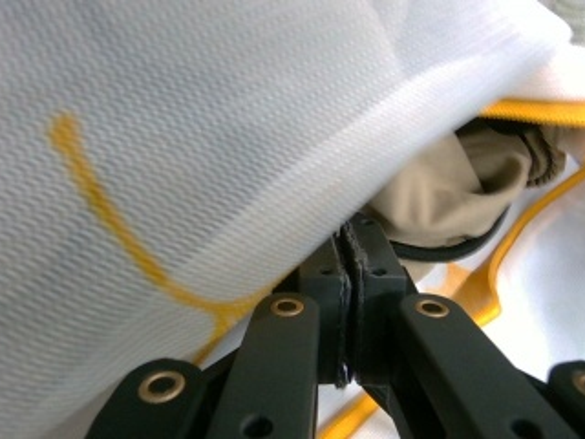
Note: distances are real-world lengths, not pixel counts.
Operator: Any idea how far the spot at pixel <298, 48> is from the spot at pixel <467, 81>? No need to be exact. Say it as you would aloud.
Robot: Forty-one millimetres
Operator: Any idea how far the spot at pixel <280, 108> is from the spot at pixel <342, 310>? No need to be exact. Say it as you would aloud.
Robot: Forty-six millimetres
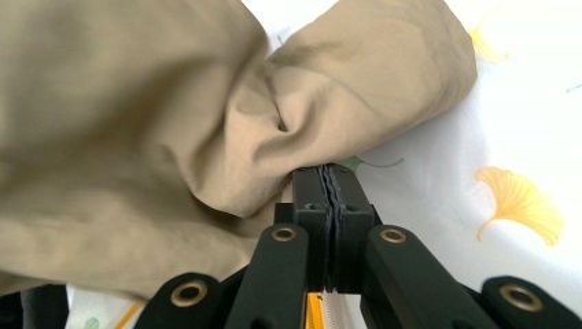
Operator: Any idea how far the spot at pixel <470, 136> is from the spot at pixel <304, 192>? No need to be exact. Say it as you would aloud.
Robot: One hundred sixty-two millimetres
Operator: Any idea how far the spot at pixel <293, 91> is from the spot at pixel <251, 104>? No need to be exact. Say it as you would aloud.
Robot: Sixteen millimetres
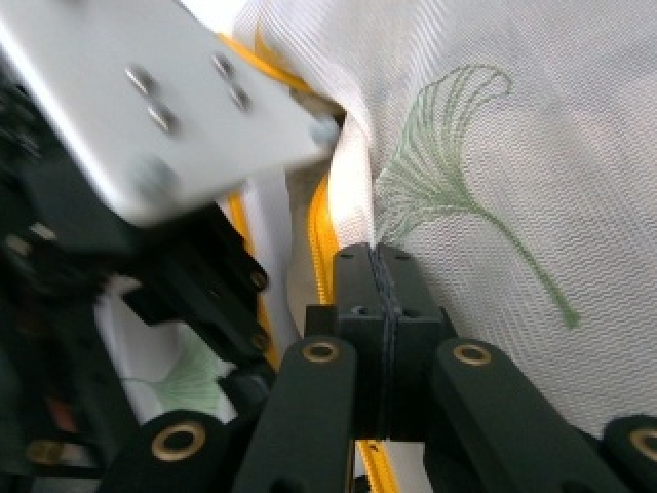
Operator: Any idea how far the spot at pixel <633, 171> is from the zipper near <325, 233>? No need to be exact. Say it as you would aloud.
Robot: One hundred thirteen millimetres
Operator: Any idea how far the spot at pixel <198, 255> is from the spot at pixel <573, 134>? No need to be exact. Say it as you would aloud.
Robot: One hundred forty-four millimetres
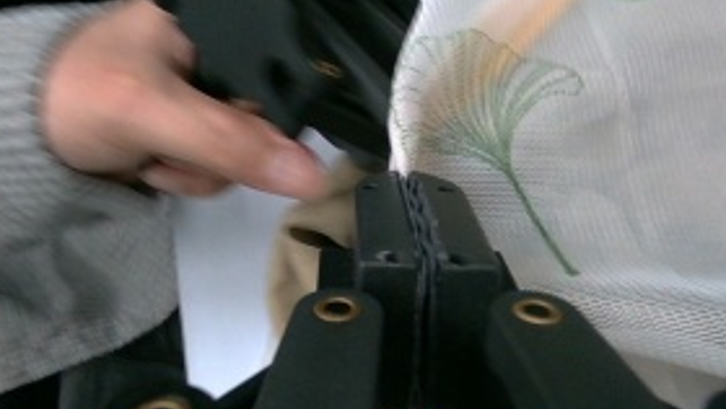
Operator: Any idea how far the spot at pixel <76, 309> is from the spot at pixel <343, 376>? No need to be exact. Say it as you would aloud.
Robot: Three hundred ninety-four millimetres
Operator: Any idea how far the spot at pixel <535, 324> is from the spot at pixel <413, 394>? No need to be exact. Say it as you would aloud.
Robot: Twenty-four millimetres
